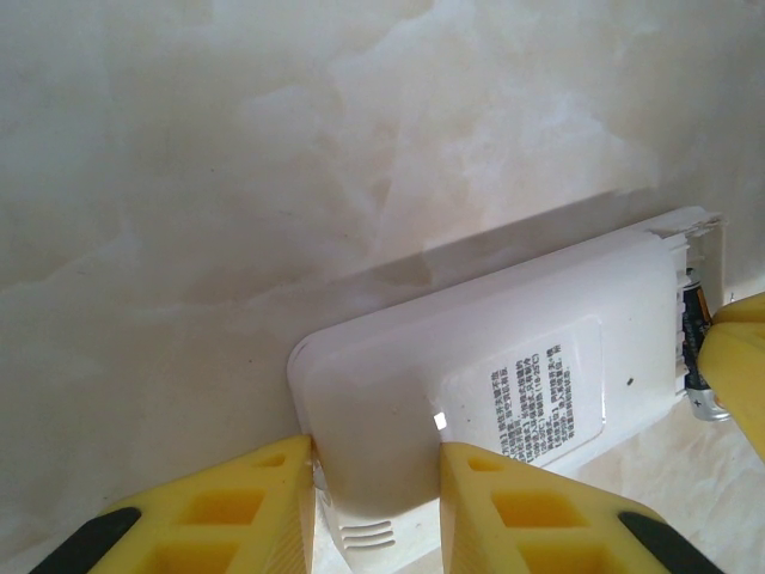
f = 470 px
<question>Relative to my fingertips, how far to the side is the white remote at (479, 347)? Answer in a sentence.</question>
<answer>With respect to the gripper tips, the lateral displacement of the white remote at (479, 347) is 2cm right.</answer>
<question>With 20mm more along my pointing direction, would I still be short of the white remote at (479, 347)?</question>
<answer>No.</answer>
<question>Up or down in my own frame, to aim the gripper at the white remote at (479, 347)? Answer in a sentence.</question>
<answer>In the gripper's frame, the vertical direction toward the white remote at (479, 347) is up.</answer>
